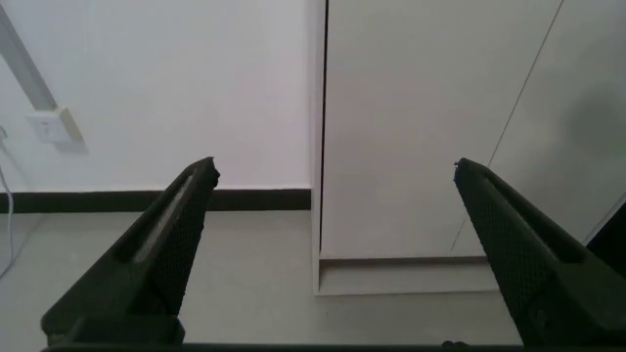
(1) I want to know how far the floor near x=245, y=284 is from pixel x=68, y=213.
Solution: Approx. 0.462 m
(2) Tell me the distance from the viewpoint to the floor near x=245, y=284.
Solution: Approx. 0.625 m
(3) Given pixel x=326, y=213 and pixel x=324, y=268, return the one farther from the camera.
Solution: Pixel x=324, y=268
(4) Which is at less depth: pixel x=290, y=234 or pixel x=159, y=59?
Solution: Pixel x=159, y=59
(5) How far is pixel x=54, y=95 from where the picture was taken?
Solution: Approx. 0.579 m
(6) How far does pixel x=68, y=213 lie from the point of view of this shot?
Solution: Approx. 0.735 m
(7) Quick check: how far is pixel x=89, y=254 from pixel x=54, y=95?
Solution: Approx. 0.323 m
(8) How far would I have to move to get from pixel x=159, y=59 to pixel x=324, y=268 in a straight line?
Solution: Approx. 0.490 m
